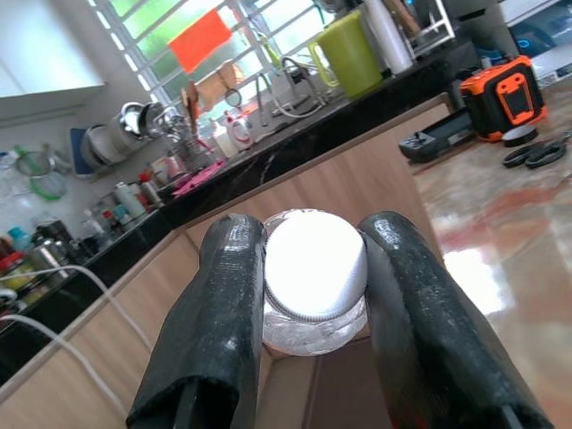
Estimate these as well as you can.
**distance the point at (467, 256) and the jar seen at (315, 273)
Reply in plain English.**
It's about 28.1 cm.

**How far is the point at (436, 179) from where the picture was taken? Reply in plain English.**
52.0 cm from the camera.

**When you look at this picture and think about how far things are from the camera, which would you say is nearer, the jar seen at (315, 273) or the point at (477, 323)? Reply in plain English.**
That would be the point at (477, 323).

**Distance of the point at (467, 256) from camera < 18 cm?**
no

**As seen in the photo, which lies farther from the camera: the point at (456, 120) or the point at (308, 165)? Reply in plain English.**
The point at (308, 165) is further away.

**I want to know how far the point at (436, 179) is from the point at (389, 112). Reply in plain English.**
They're about 49.2 cm apart.

